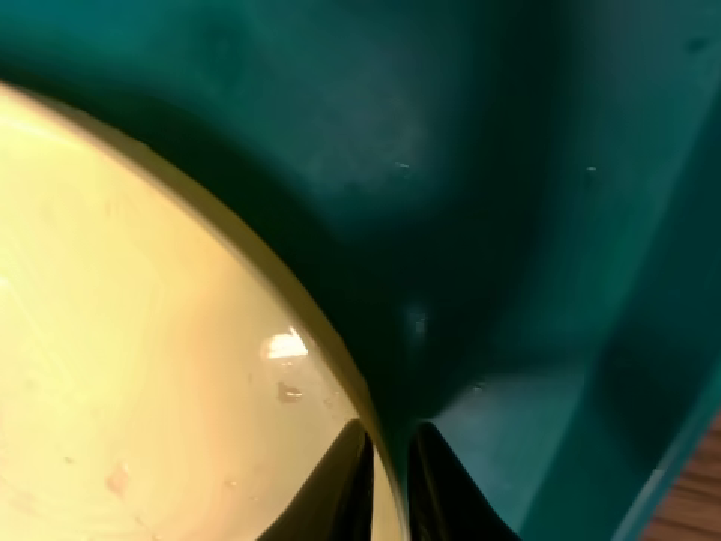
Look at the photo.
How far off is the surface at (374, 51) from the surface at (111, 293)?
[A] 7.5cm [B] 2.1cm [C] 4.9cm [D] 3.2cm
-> [A]
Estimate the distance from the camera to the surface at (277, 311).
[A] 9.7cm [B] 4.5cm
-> [A]
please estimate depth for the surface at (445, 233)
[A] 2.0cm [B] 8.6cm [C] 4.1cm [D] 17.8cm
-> [B]
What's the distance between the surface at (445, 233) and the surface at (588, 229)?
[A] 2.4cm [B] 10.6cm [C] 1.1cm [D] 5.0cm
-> [A]
